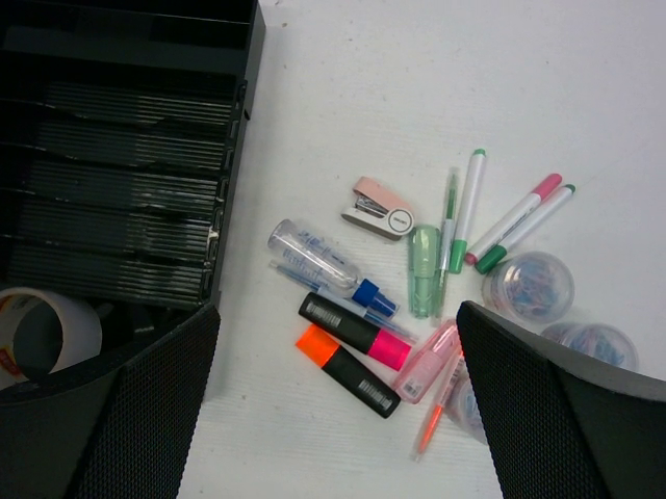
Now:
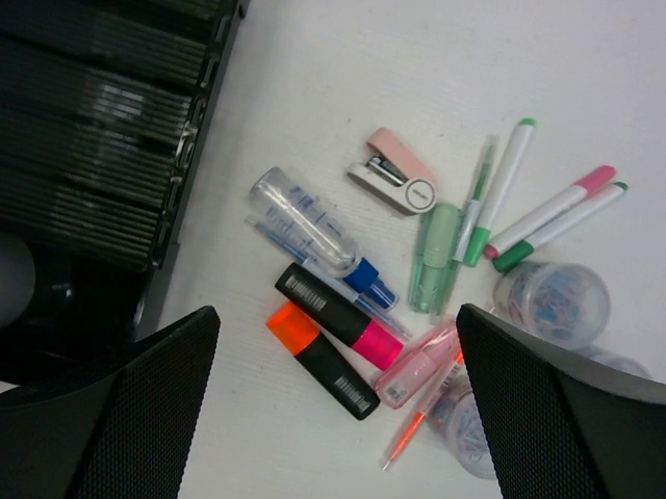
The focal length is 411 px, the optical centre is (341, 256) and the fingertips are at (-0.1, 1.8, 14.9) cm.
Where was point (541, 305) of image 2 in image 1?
[516, 291]
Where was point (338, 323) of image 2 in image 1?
[353, 335]
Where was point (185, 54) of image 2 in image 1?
[209, 151]
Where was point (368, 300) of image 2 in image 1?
[375, 313]
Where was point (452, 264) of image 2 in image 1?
[439, 273]
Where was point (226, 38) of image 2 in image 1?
[237, 135]
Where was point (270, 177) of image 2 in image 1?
[282, 227]
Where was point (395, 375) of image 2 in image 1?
[409, 373]
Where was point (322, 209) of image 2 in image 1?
[327, 246]
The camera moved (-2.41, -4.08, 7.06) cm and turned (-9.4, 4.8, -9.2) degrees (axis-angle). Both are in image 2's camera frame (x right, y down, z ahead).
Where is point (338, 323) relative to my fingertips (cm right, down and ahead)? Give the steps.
Match in image 1: (353, 335)
Lens distortion: small
Without the rotation = (353, 335) rotated by (9.4, -4.8, 9.2) degrees = (311, 265)
Parallax in y = 265 - 323 = -58 px
Pixels from centre = 265 - 256 = 9 px
Depth = (focal length * move down - pixels from centre * move ahead) / parallax = (411 * (-4.08) - 9 * 7.06) / (-58) = (-1676.88 - 63.54) / (-58) = -1740.42 / (-58) = 30.0 cm
Right of the camera = (x - centre x) * depth / focal length = (338 - 341) * 30.0 / 411 = -0.2 cm
Down from the camera = (y - centre y) * depth / focal length = (323 - 256) * 30.0 / 411 = 4.9 cm
Offset = (right, down, depth) - fingertips = (-0.2, 4.9, 30.0) - (-0.1, 1.8, 14.9) = (-0.1, 3.1, 15.1) cm
Between the fingers? no
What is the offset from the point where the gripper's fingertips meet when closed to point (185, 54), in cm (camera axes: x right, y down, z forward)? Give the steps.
Match in image 1: (209, 151)
Lens distortion: small
Without the rotation = (209, 151) rotated by (9.4, -4.8, 9.2) degrees = (186, 46)
Parallax in y = 46 - 54 = -8 px, too small to triangulate
Depth ~ 28.7 cm
Right of the camera ~ -11.0 cm
Down from the camera ~ -14.3 cm
Offset = (right, down, depth) - fingertips = (-11.0, -14.3, 28.7) - (-0.1, 1.8, 14.9) = (-10.9, -16.1, 13.8) cm
Between the fingers? no
